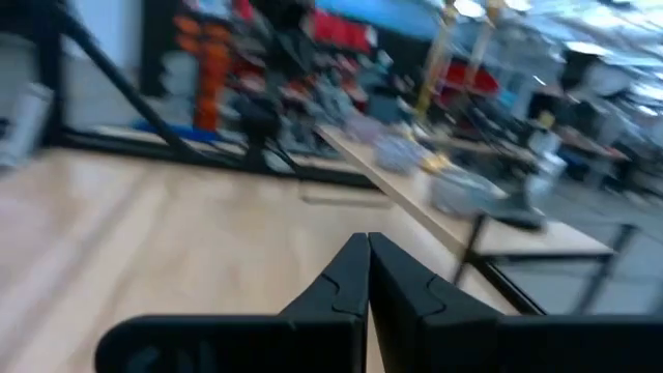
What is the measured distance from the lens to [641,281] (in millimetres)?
2764

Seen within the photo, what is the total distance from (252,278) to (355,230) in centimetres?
22.8

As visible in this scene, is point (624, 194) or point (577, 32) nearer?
point (577, 32)

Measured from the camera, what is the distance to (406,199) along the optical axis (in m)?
0.34

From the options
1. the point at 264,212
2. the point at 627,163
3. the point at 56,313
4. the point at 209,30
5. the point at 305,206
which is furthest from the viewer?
the point at 627,163

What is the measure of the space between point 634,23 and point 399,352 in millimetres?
5679

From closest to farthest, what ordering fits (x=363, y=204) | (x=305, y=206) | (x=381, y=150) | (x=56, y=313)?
1. (x=56, y=313)
2. (x=381, y=150)
3. (x=305, y=206)
4. (x=363, y=204)

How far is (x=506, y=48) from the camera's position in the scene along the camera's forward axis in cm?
430.1

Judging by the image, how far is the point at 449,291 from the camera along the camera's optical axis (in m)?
0.07

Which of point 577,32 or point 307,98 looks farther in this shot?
point 577,32

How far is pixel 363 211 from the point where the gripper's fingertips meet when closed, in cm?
55.8

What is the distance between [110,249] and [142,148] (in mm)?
327

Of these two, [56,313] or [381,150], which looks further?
[381,150]

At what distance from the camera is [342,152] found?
1.607ft

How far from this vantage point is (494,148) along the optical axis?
8.392 feet

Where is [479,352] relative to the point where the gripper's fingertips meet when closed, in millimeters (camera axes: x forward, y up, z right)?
(-70, -1, 7)

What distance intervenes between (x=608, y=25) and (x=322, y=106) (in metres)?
4.13

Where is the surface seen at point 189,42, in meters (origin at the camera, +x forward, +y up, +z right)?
(2.334, 1.019, -1.009)

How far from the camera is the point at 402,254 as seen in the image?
0.09 m

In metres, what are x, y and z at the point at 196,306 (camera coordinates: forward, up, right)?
(0.338, -0.120, -0.138)

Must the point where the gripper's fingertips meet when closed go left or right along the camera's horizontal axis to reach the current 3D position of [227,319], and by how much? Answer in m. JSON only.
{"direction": "left", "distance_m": 0.022}

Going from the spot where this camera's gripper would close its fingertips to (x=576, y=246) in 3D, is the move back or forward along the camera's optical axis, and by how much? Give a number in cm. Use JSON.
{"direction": "forward", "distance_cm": 21.1}

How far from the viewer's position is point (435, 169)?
0.46 m

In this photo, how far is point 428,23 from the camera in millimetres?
4060

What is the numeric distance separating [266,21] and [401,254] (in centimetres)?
52.0

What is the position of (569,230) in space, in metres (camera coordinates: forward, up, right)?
(0.363, -0.046, 0.259)

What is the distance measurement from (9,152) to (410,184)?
61.4 cm
